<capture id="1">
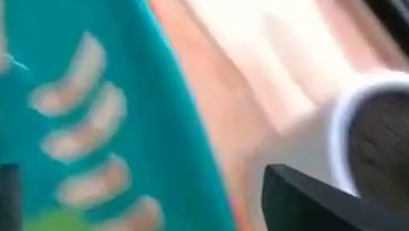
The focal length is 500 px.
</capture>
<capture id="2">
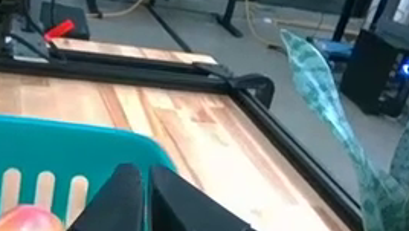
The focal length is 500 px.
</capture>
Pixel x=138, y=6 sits 3730 millimetres from the camera.
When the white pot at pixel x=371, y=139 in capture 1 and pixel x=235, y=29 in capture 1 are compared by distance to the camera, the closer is the white pot at pixel x=371, y=139 in capture 1.
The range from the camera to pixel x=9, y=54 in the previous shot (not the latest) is 245 millimetres.
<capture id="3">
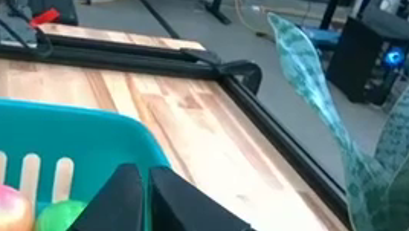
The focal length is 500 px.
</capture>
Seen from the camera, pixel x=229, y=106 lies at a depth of 862 millimetres.
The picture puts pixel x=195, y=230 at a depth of 77 millimetres.
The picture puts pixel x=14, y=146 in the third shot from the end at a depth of 237 millimetres.
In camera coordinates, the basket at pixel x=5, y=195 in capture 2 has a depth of 438 millimetres.
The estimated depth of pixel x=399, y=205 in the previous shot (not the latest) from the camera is 331 millimetres.
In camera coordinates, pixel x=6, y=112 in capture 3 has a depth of 423 millimetres.
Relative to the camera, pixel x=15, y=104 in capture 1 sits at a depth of 243 millimetres.
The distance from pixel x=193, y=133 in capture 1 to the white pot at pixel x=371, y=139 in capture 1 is 93 millimetres.
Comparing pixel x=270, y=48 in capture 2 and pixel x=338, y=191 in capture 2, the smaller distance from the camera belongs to pixel x=338, y=191 in capture 2.
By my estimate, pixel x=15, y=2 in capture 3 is 779 millimetres from the camera.
